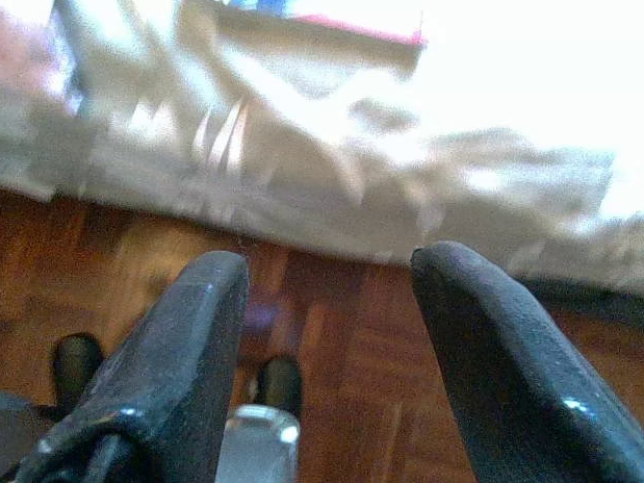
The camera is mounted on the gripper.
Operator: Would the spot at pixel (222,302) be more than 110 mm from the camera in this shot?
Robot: No.
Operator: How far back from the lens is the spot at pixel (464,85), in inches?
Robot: 11.1
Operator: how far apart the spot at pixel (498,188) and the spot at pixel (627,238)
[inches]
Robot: 5.3
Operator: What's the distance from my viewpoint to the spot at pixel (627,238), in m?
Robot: 0.351
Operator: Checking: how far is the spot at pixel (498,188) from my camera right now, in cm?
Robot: 31.7
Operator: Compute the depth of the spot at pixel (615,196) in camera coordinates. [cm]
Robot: 31.6
